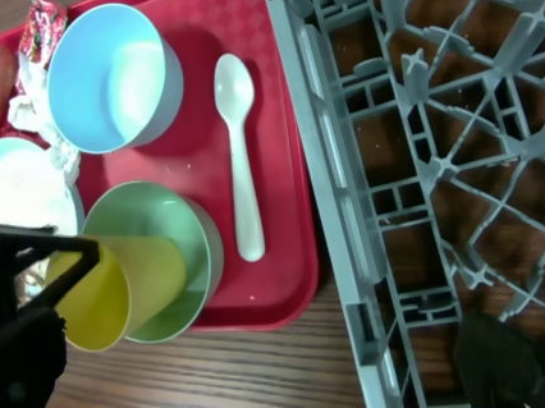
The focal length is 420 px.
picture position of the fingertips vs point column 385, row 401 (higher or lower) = Higher
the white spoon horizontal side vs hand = Left
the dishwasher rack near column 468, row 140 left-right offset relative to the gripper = 13.0 cm right
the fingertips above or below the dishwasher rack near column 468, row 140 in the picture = Below
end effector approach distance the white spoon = 21.8 cm
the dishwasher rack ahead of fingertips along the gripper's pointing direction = 17.5 cm
